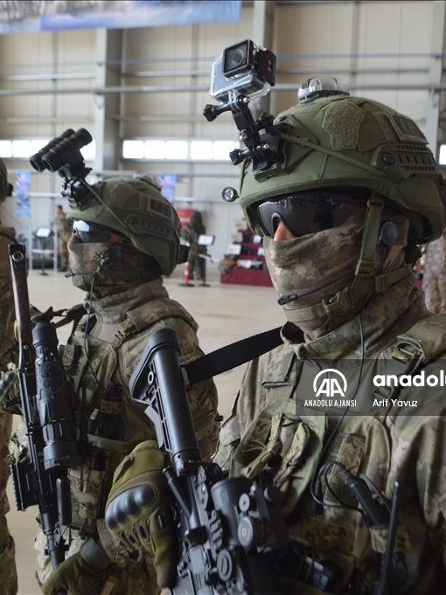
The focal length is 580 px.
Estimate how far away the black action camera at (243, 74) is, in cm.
132.4
